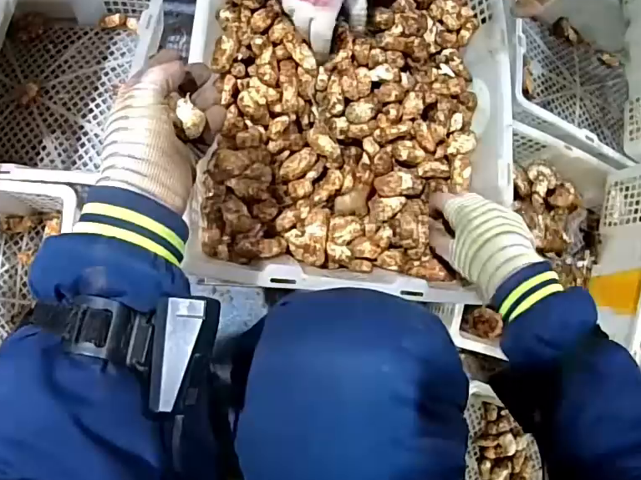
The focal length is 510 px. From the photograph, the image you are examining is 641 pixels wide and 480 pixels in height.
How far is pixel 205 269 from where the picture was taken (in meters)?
0.493

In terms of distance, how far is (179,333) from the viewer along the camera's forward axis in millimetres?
274

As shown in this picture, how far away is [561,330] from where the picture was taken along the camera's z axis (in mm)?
388

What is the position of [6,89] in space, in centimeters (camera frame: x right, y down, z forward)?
(-52.3, -28.8, 74.4)

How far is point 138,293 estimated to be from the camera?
276 millimetres

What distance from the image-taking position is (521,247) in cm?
47.3

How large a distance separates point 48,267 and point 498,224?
0.390m

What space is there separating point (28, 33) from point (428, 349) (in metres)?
0.808

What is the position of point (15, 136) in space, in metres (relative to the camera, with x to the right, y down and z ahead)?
(-0.497, -0.195, 0.738)

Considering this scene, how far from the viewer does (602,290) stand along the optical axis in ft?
2.298

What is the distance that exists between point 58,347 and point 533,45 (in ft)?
3.329

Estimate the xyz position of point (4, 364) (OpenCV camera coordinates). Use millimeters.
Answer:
(-181, 67, 247)

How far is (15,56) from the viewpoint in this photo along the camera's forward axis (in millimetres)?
746

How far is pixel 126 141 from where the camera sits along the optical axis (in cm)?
30.7

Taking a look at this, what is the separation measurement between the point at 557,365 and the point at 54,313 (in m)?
0.368

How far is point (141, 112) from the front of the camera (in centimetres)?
31.1
